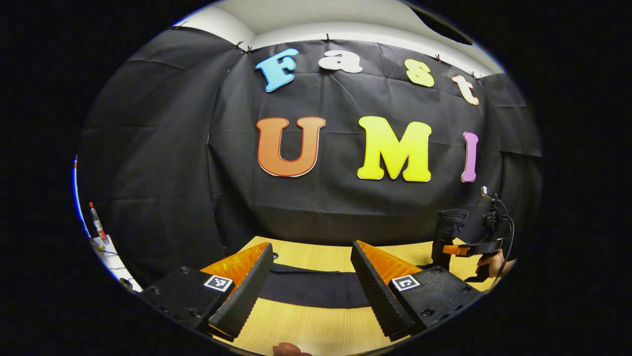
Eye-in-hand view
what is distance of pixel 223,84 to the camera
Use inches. Approximately 27.3 in.
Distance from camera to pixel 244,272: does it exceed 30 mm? Yes.
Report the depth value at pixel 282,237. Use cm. Approximately 68.5 cm.
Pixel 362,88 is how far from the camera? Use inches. Approximately 23.5 in.
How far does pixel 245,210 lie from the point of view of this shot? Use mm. Approximately 708 mm.
